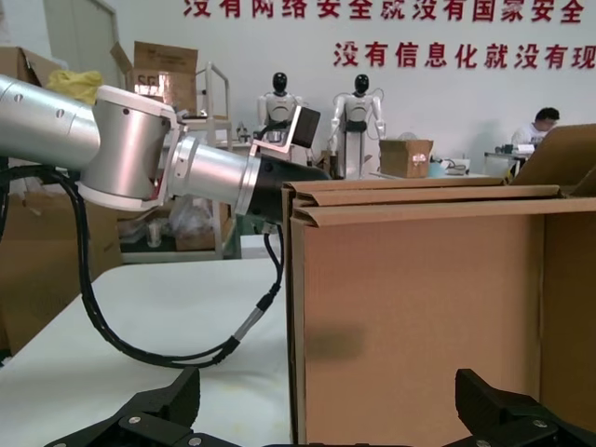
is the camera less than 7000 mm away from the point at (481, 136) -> yes
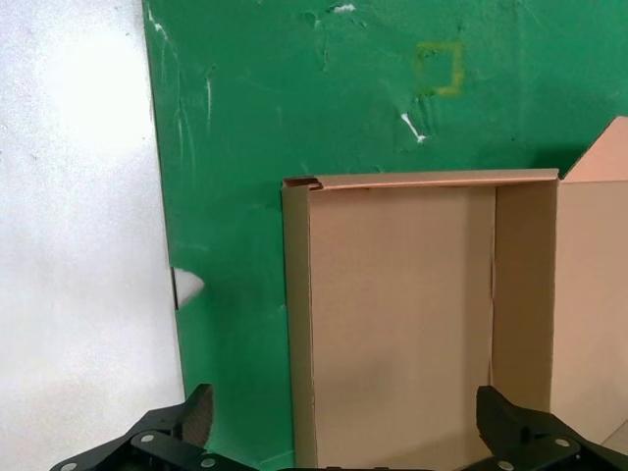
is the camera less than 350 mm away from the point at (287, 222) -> yes
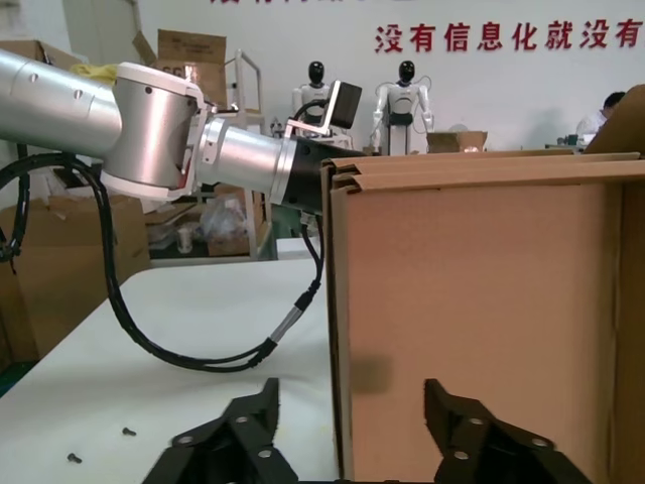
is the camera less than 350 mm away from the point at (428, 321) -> yes
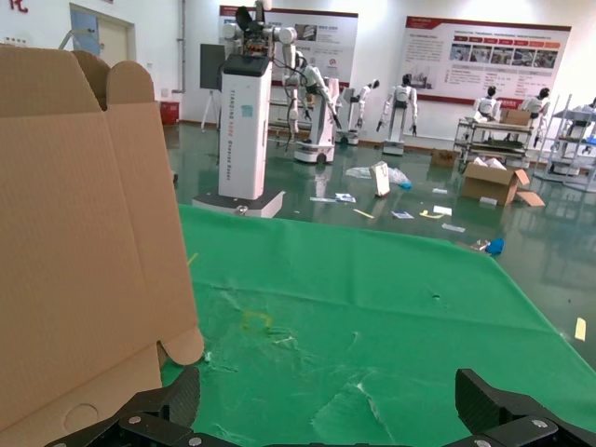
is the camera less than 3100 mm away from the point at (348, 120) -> no
